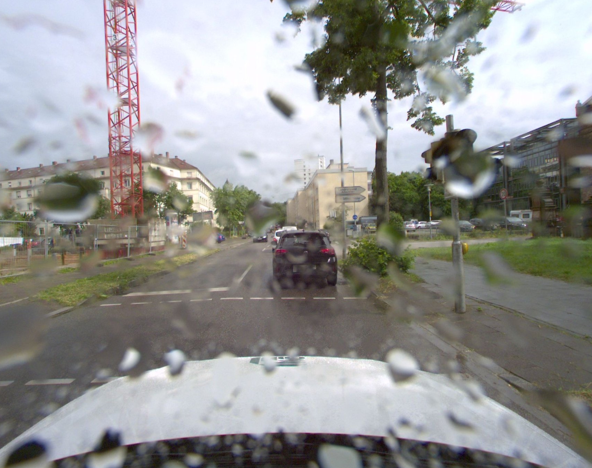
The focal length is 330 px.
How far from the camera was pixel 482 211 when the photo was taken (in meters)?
80.0

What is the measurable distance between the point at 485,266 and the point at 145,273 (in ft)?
37.0

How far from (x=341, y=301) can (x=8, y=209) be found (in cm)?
7533

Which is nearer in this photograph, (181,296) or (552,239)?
(181,296)

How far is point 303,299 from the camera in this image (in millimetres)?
8686

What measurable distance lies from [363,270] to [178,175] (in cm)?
7310

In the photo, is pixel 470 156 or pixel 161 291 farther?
pixel 161 291

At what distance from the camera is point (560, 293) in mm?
6516

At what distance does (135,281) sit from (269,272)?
5.03m

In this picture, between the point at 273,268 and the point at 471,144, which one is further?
the point at 273,268

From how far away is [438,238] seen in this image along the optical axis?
29.8 meters

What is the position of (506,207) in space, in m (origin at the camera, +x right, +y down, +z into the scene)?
(42.41, -5.27, 71.60)

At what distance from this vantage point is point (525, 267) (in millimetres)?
9541

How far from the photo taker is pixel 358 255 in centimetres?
990

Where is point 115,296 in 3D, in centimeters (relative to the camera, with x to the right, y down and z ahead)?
(-492, 168, 871)

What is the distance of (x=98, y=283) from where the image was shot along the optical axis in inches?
366

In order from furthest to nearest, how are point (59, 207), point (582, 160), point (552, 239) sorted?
1. point (582, 160)
2. point (59, 207)
3. point (552, 239)

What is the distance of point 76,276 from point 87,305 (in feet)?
15.2

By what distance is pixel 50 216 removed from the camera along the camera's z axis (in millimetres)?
41795

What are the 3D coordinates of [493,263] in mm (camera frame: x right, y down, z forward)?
(5970, 876, 10765)

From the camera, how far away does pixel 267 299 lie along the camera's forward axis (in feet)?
28.3

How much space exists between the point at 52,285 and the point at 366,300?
9286 mm

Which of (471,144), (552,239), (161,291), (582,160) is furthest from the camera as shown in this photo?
(582,160)
